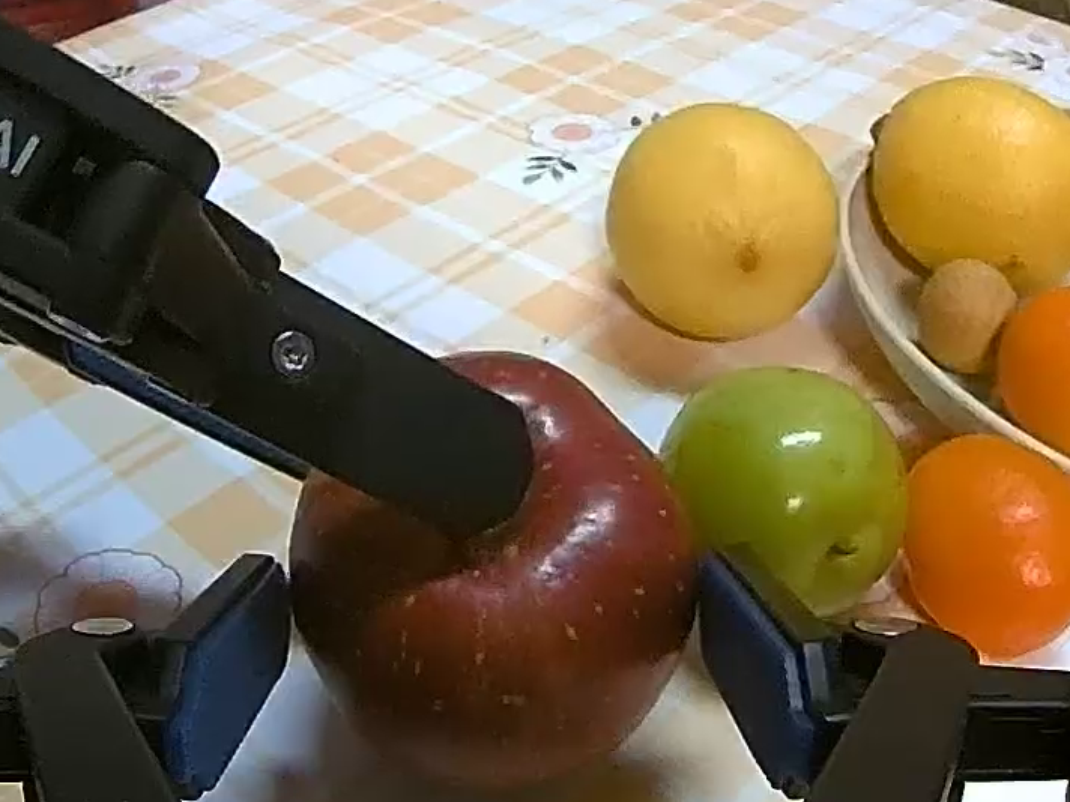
**Question:** Quick one: is the green fruit at (783, 464) farther from the lens than the lemon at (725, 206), or closer?
**Answer:** Closer.

**Question:** Horizontally, relative to the apple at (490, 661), is the green fruit at (783, 464) left or right in the picture?
**Answer:** Right.

**Question:** Does the lemon need to move down or up in the image so that it reaches the green fruit at (783, 464)?
**Answer:** Down.

**Question:** Taking the apple as the reference point, is the lemon to the right or to the left in the picture?
**Answer:** Right.

**Question:** On the screen, which way vertically is the apple from the lemon? Up or down?
**Answer:** Down.

